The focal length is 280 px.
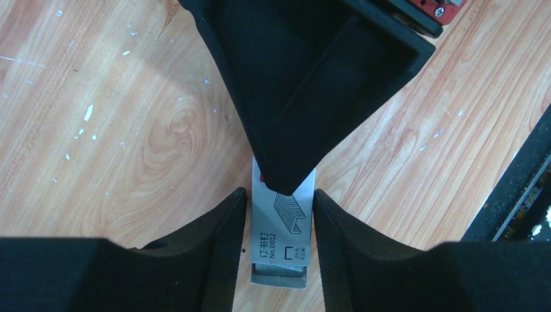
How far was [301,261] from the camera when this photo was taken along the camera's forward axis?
140 mm

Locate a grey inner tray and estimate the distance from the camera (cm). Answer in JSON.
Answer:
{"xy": [281, 276], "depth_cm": 14.9}

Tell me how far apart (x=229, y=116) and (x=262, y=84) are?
6.2cm

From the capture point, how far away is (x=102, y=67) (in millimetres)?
149

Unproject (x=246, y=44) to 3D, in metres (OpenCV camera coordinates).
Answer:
(-0.010, -0.035, 0.085)

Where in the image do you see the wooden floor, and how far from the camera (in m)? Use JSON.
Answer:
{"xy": [117, 130], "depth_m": 0.151}

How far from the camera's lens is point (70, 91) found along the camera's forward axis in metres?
0.15

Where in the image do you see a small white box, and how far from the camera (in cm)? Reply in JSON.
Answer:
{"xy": [286, 240], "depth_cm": 13.8}

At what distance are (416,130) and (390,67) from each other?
0.272 feet

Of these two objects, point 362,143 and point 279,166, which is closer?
point 279,166

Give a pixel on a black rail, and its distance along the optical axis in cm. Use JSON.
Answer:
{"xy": [513, 188], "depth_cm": 15.9}

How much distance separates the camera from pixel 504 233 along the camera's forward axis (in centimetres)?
16.2

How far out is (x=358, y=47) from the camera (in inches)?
3.24

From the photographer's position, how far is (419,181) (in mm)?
154

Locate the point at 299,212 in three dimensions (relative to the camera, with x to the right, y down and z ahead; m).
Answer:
(0.009, 0.026, 0.137)

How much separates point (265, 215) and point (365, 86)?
7.8 centimetres

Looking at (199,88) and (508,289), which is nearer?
(508,289)

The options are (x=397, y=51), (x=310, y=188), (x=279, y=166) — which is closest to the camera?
(x=397, y=51)

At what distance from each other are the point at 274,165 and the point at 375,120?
0.07 metres

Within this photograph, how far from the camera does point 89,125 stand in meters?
0.15

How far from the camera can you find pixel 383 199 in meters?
0.15
